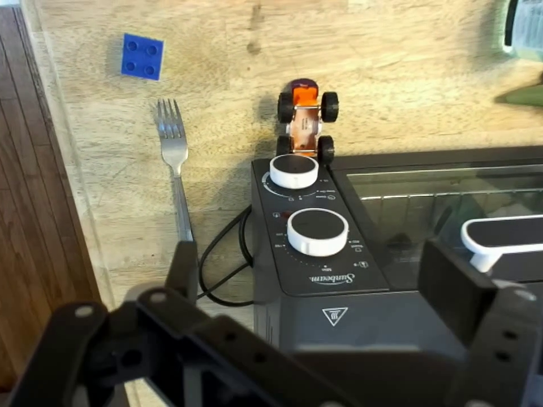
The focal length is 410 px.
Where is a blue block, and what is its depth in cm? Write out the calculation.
Location: (141, 48)
Edges: (138, 76), (144, 37)
Size in the image = √((144 − 138)² + (76 − 37)²) = 39 px
Actual size ≈ 3.1 cm
Distance = focal length × actual size / size in the image = 410 × 3.1 / 39 = 32.6 cm
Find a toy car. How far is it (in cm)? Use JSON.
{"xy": [302, 113], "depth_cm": 39.1}
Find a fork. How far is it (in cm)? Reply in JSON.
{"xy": [172, 131], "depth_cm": 41.4}
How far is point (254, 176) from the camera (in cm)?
38.9
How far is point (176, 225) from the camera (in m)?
0.47
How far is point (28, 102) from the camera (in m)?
1.31
